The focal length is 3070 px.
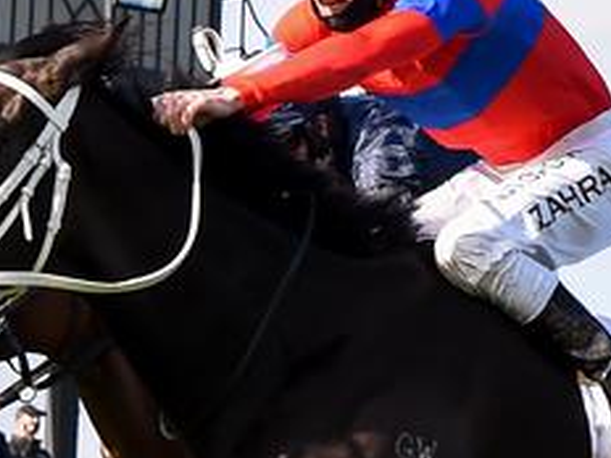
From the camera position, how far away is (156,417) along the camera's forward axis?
274 inches

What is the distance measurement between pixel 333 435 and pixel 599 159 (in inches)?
45.6

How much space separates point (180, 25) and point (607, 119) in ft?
42.7

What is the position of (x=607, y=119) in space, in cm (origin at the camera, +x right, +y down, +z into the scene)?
(75, -27, 764)

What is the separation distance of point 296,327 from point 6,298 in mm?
667

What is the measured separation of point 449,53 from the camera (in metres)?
7.26

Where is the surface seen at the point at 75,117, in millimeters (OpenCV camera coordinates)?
(-511, -248, 6860)

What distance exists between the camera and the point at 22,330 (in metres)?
6.92

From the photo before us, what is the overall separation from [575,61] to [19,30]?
13.1m

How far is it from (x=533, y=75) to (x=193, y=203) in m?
1.00

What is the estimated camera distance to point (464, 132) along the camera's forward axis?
7609 mm

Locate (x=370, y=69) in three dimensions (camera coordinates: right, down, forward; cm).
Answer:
(14, -36, 689)

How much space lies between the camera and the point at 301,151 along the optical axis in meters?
7.74

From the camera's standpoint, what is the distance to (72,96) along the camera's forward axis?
6846 mm

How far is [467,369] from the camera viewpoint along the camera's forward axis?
702 centimetres

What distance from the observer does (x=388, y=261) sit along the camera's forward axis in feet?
23.6

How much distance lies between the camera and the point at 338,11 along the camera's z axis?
24.3 ft

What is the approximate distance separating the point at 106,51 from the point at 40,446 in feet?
38.8
